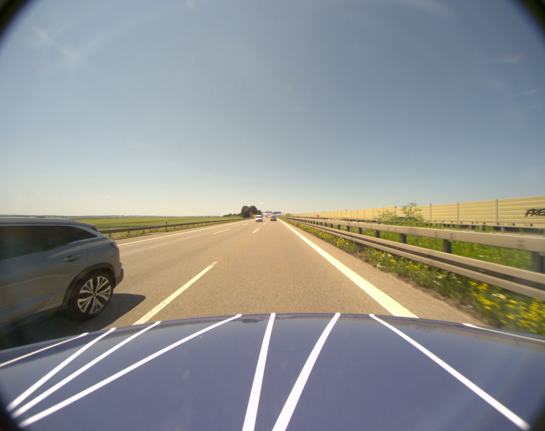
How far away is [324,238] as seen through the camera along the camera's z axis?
10902mm

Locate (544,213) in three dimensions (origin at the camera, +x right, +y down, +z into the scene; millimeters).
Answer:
(28169, -422, 19876)

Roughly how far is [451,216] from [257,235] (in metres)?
32.7

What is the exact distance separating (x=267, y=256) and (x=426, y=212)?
3946cm

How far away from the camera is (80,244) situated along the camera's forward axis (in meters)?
3.12

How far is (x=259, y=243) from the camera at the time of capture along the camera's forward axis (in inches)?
452

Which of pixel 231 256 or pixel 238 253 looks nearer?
pixel 231 256

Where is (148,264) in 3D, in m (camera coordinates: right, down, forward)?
(-4.60, 1.74, 7.06)

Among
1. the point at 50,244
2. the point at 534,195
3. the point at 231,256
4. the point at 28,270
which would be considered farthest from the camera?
the point at 534,195

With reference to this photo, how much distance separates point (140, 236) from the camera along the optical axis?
704 inches

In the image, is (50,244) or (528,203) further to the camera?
(528,203)

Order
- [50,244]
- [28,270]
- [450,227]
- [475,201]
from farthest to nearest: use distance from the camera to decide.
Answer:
1. [475,201]
2. [450,227]
3. [50,244]
4. [28,270]

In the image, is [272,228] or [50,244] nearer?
[50,244]

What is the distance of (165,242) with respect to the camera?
13.6 metres

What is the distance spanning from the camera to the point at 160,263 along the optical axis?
23.7 feet

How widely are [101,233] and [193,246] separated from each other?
27.3 ft

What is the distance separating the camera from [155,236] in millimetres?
18060

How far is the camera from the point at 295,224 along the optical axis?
85.1 ft

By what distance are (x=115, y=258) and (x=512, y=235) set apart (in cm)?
904

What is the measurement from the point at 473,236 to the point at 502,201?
2982cm

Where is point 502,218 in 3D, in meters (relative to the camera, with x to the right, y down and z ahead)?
(28.09, 0.06, 23.45)

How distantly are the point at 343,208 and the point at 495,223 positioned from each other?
5332cm

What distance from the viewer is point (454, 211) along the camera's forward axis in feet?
98.0
